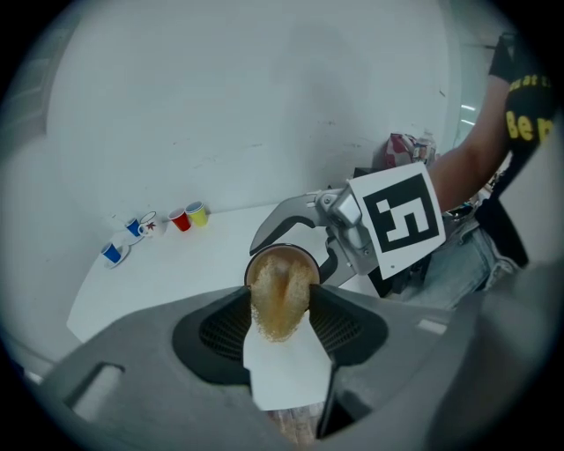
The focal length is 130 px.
### the spot at (210,195) further from lens than the spot at (288,131)
[a] Yes
[b] No
[a] Yes

### Find the distance between the spot at (362,251) and the camera.
[a] 0.401 m
[b] 0.069 m
[c] 0.124 m
[d] 0.223 m
[c] 0.124 m

### How long would a straight line from the spot at (242,268) to the spot at (273,177) be?
[a] 0.183 m
[b] 0.348 m
[b] 0.348 m

### Camera distance of the spot at (337,135)?
[a] 0.207 m
[b] 0.422 m
[c] 0.860 m
[b] 0.422 m

### Of the spot at (242,268) and the spot at (273,177), which sits deeper in the scene?
[a] the spot at (273,177)
[b] the spot at (242,268)
[a] the spot at (273,177)

### What's the distance from my viewpoint to the spot at (298,160)?
[a] 0.471 m
[b] 0.225 m
[a] 0.471 m

